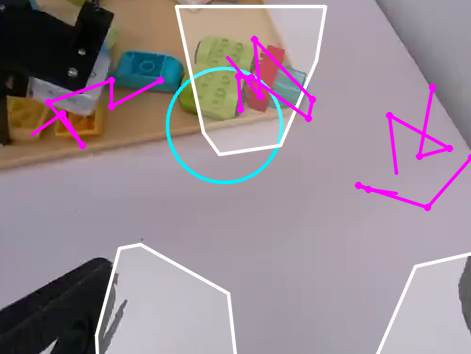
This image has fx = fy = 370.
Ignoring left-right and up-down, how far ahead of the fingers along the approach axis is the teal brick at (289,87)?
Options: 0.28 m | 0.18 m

0.28 m

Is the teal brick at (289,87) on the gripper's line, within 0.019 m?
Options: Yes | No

No

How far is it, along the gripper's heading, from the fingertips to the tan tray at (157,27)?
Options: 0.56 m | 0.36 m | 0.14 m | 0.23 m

0.36 m

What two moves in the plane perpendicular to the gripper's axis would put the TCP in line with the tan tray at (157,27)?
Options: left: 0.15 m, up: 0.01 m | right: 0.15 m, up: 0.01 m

left: 0.15 m, up: 0.01 m

